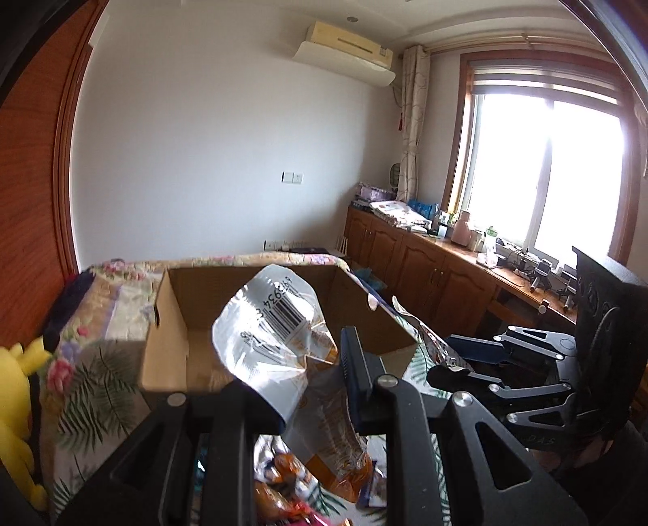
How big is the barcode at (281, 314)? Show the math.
True size ≈ 1.3 cm
Opposite edges: (273, 303), (293, 331)
Size in the image = sqrt((293 - 273)^2 + (331 - 303)^2) = 34 px
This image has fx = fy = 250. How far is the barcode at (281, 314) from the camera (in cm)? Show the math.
Depth = focal length * true size / size in the image = 250 * 1.3 / 34 = 9.6 cm
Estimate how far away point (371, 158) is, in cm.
214.0
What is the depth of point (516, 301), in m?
1.014
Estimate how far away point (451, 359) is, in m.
0.177
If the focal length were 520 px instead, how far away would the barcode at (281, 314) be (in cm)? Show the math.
Depth = focal length * true size / size in the image = 520 * 1.3 / 34 = 19.9 cm
